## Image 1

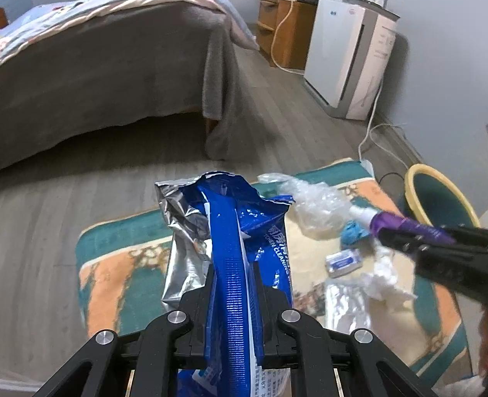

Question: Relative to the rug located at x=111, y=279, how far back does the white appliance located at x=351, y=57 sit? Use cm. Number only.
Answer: 55.3

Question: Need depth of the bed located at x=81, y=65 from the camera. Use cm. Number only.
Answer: 47.0

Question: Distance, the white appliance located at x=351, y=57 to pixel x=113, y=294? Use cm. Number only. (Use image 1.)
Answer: 109.7

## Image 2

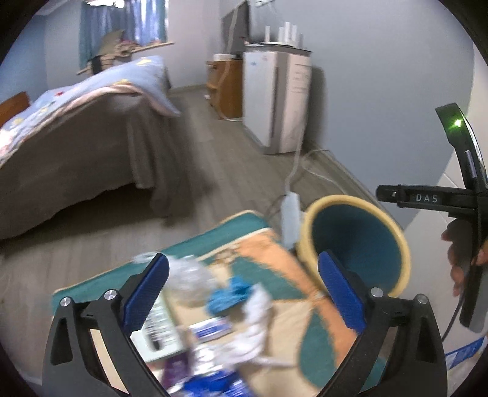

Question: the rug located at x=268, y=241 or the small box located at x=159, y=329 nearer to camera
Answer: small box

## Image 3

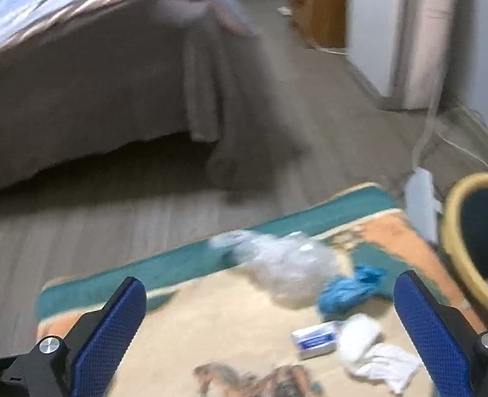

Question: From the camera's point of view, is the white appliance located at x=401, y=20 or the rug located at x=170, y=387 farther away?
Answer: white appliance

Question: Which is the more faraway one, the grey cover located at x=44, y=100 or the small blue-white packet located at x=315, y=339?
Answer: grey cover

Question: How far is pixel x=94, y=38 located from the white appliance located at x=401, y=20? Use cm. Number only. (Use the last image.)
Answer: 84.7

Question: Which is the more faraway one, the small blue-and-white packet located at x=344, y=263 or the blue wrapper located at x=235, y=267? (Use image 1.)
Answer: small blue-and-white packet

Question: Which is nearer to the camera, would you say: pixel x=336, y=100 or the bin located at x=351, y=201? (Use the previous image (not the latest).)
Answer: bin located at x=351, y=201

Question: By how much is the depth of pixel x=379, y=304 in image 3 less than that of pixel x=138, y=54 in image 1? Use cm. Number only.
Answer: 20.1

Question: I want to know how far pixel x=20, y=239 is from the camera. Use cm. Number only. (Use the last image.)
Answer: 74.0

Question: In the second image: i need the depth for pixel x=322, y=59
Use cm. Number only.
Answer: 68.6

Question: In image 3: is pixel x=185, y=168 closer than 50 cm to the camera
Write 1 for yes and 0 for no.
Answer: 0

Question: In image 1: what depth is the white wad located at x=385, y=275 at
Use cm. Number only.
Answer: 25.7

